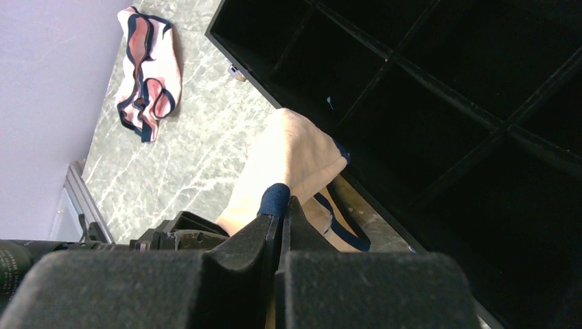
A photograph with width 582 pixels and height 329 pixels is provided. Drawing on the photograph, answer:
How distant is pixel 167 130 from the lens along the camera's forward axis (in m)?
0.472

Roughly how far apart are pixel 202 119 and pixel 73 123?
44.6 cm

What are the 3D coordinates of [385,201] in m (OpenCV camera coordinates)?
(0.058, 0.025, 0.193)

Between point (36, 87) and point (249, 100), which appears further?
point (36, 87)

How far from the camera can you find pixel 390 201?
196 mm

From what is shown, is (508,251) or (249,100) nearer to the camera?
(508,251)

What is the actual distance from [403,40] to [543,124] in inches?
4.27

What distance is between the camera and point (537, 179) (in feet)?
0.649

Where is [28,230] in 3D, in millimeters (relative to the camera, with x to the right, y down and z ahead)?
(-668, 168, 734)

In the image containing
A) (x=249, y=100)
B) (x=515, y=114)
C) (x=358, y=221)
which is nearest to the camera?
(x=515, y=114)

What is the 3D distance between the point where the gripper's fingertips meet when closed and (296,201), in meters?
0.021

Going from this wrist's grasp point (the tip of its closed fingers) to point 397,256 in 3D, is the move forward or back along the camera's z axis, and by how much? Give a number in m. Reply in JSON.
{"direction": "back", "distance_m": 0.116}

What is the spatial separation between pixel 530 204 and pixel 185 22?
0.483m

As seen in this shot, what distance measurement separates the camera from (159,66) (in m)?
0.468

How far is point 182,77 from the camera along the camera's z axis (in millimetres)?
454

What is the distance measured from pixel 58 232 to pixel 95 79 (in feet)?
1.331

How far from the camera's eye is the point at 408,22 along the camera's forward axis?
0.252m

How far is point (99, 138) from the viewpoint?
2.076 feet

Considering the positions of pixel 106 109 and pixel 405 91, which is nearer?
pixel 405 91

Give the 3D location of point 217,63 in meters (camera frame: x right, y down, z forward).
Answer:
(-0.108, -0.137, 0.407)

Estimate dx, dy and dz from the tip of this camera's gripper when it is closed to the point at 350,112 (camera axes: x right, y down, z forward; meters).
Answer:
(0.047, -0.057, 0.078)

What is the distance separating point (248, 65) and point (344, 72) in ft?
0.300

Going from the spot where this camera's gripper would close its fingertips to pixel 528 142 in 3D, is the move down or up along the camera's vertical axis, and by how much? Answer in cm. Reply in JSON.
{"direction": "up", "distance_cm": 3.0}

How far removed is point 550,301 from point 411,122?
0.147 metres

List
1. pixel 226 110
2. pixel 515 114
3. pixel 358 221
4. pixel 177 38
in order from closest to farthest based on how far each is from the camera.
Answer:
pixel 515 114, pixel 358 221, pixel 226 110, pixel 177 38

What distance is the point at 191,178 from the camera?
43.1 centimetres

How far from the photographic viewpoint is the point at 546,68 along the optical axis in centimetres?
19.7
